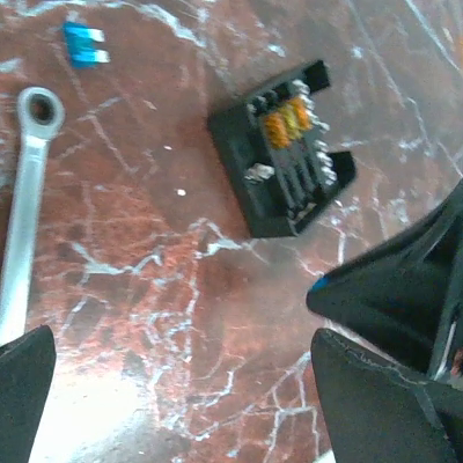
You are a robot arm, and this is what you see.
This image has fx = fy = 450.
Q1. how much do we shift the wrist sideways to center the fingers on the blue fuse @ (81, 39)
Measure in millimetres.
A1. From here, 40 mm to the left.

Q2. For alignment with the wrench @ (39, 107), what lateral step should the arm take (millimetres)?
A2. Best guess: 55 mm to the left.

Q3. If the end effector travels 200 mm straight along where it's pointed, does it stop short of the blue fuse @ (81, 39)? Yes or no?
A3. no

